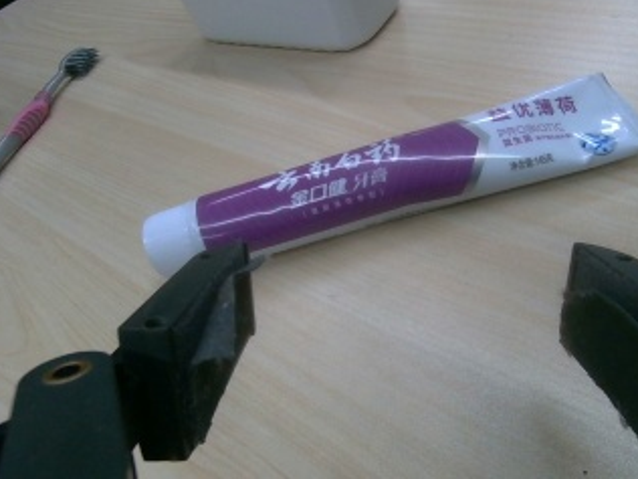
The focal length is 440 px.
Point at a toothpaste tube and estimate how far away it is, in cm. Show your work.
Location: (570, 130)
Endpoints: (149, 254), (631, 109)
Span in pixels = sqrt((631 - 149)^2 + (254 - 109)^2) = 503 px
True span: about 19.5 cm
Depth = focal length * true span / span in pixels = 440 * 19.5 / 503 = 17.1 cm
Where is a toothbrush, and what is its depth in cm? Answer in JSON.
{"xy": [35, 114], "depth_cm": 29.8}
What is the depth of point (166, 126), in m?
0.265
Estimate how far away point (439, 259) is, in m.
0.166
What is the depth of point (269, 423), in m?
0.144
